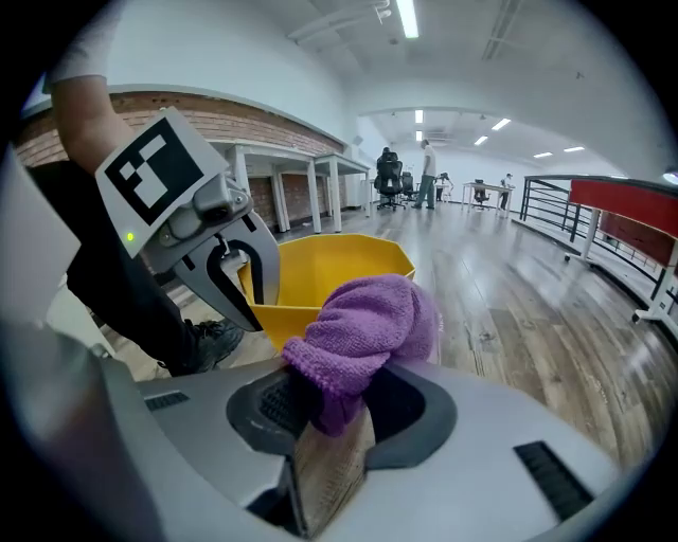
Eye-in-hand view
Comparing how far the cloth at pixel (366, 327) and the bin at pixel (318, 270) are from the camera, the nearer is the cloth.
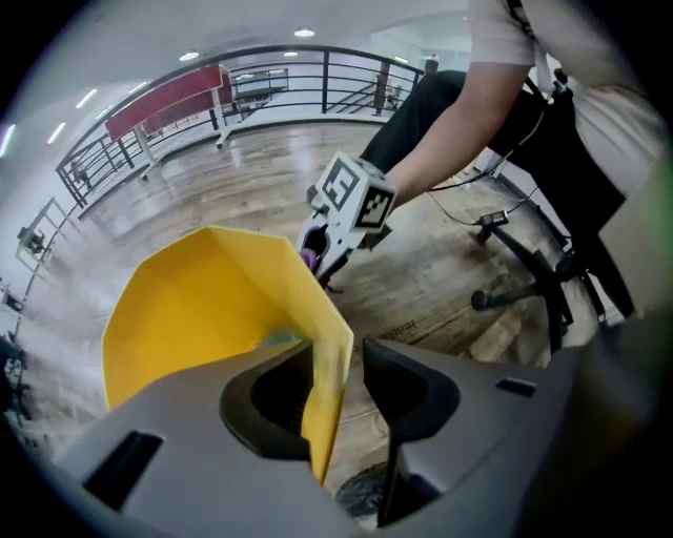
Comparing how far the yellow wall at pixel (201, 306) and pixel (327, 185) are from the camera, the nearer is the yellow wall at pixel (201, 306).
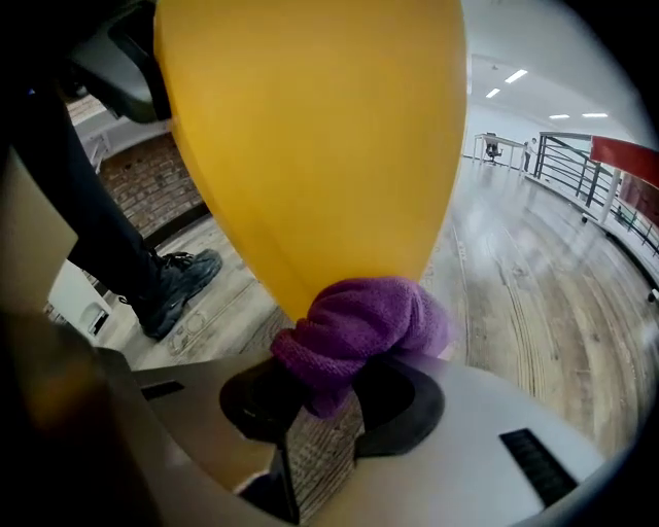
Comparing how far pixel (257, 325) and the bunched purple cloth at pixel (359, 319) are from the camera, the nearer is the bunched purple cloth at pixel (359, 319).
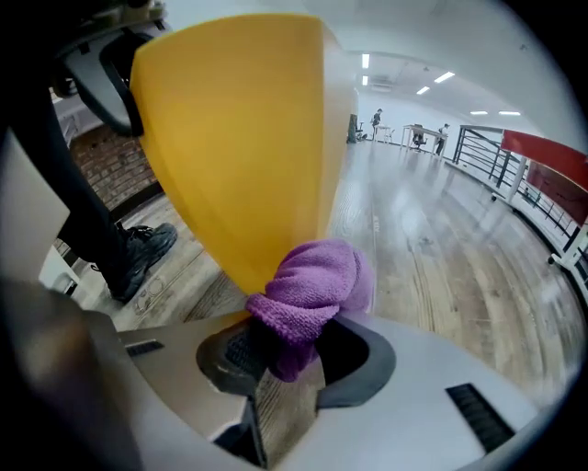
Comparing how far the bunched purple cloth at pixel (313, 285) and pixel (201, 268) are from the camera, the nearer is the bunched purple cloth at pixel (313, 285).
